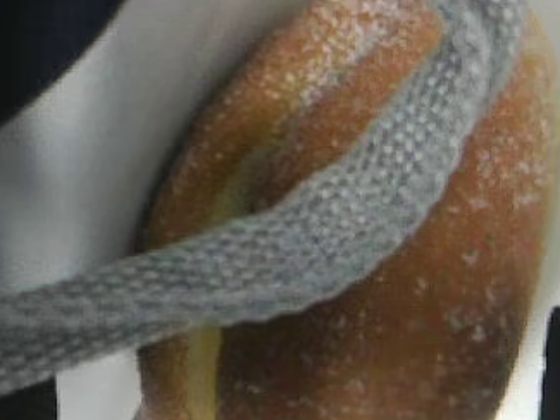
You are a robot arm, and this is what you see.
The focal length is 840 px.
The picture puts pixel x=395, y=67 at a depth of 12.6 centimetres.
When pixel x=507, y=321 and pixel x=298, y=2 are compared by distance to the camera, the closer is pixel x=507, y=321.
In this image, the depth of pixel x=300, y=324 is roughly 11.9 centimetres.
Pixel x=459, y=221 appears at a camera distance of 11.8 centimetres.
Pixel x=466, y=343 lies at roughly 12.0 centimetres from the camera.
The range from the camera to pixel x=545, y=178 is 12.7 centimetres.
